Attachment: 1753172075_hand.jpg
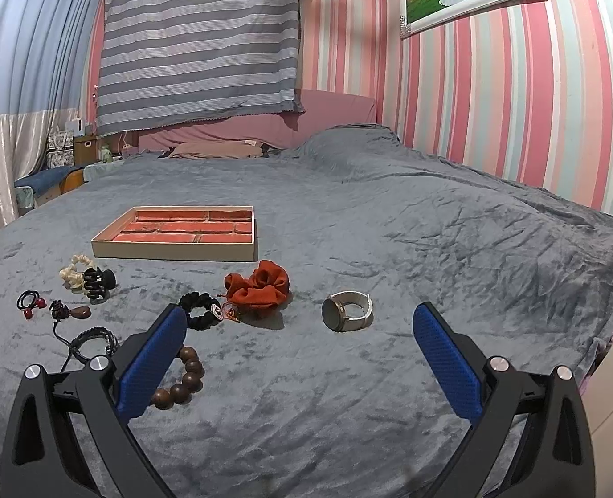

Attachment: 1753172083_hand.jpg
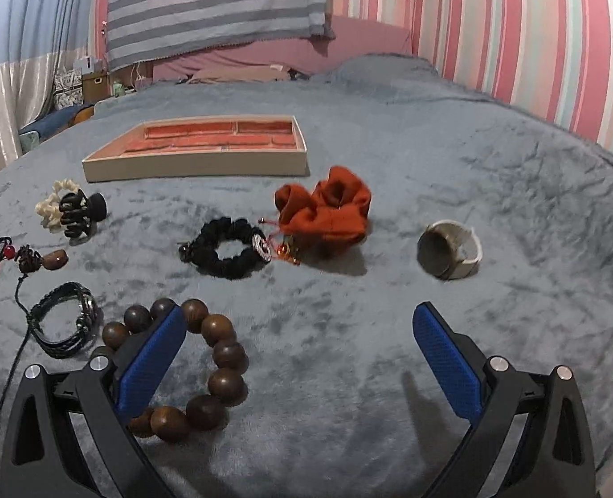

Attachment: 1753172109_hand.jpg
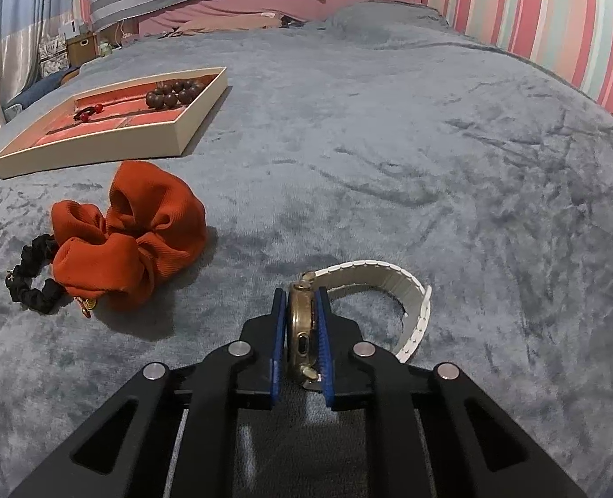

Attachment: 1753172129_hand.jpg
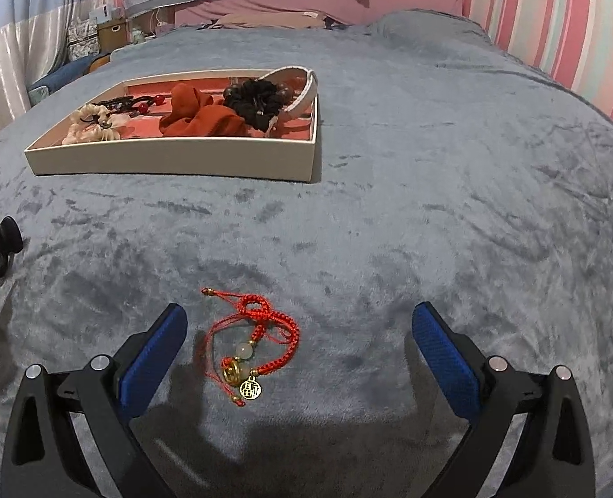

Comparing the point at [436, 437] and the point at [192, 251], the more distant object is the point at [192, 251].
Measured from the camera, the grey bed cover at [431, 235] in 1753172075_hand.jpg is 21.5 inches away.
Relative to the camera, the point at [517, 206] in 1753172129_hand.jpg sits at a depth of 8.1 inches.
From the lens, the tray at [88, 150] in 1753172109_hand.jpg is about 7.8 inches away.
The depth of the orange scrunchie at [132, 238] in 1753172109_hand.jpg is 4.3 inches.
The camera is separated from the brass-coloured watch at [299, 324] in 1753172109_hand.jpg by 3.8 inches.
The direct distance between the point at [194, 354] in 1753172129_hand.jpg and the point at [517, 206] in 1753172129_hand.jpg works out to 11.2 inches.
